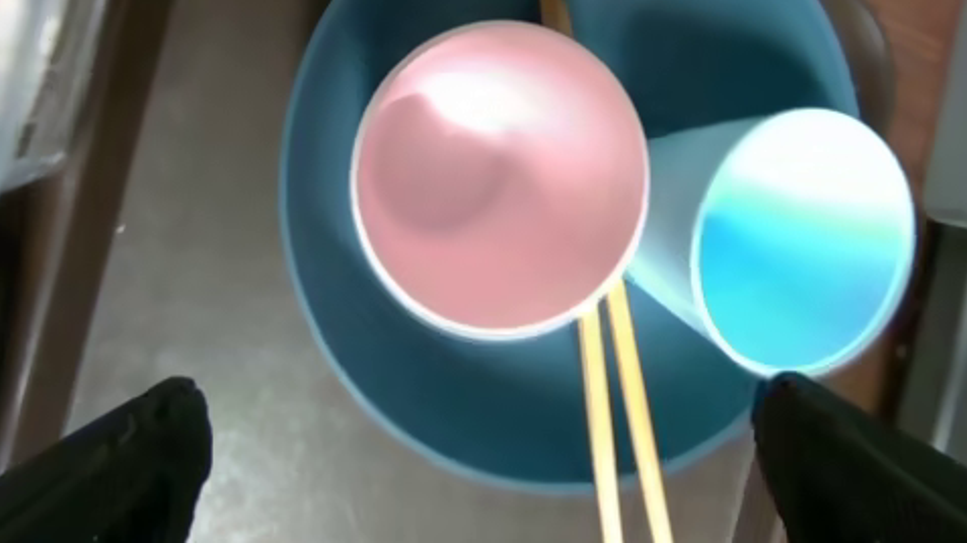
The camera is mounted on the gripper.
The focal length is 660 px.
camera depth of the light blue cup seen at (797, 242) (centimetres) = 22.4
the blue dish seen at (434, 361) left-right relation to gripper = left
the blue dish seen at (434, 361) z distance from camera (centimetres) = 23.3
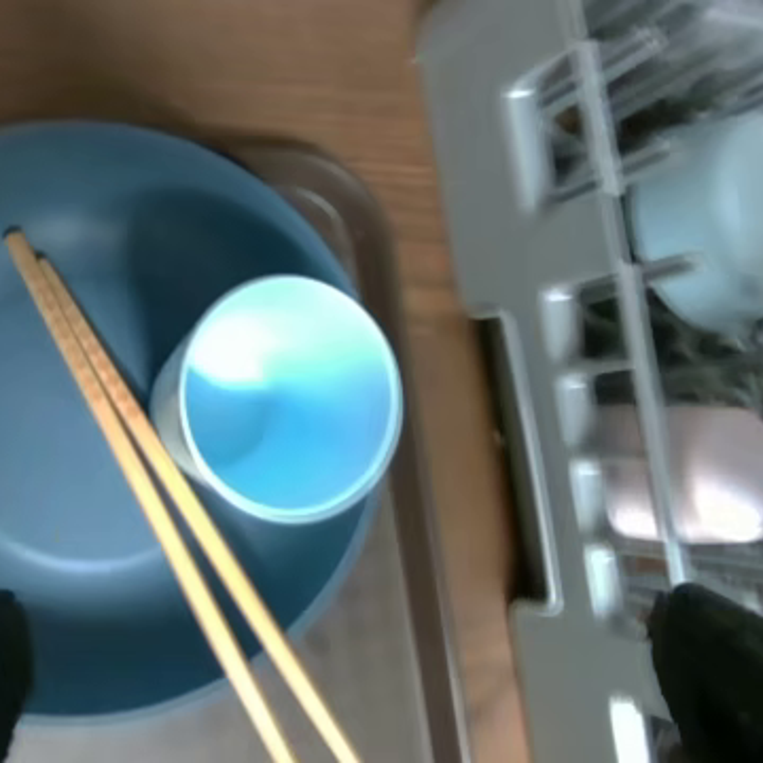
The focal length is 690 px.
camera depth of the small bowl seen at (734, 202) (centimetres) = 32.8
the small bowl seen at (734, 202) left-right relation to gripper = right
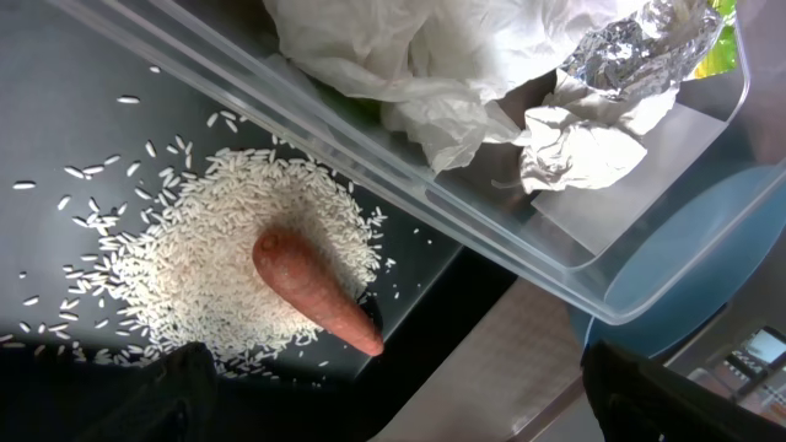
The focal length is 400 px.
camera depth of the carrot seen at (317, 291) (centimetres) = 19.3
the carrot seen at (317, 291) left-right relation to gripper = left
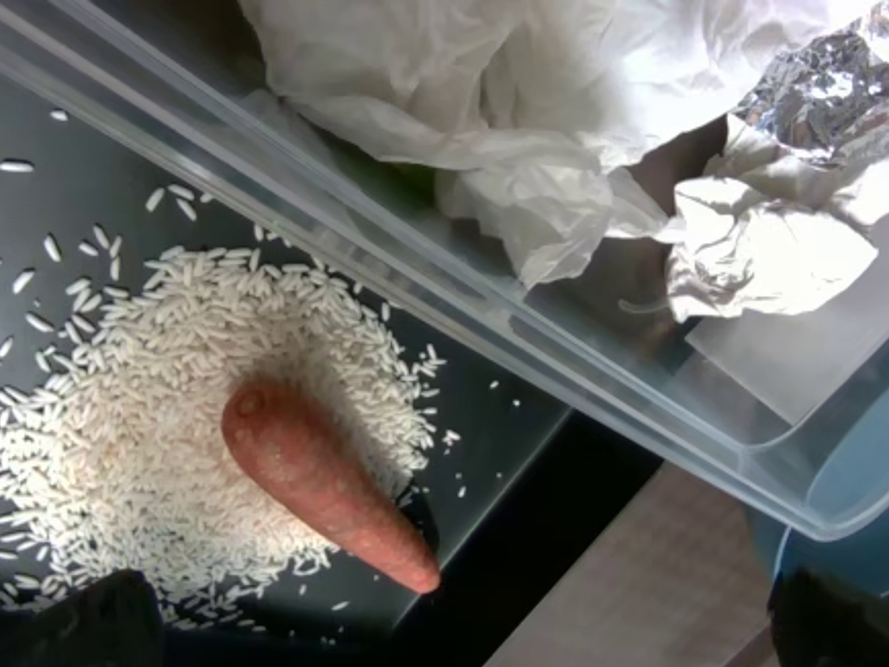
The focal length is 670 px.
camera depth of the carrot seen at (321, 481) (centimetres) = 19.1
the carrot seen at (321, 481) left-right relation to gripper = left
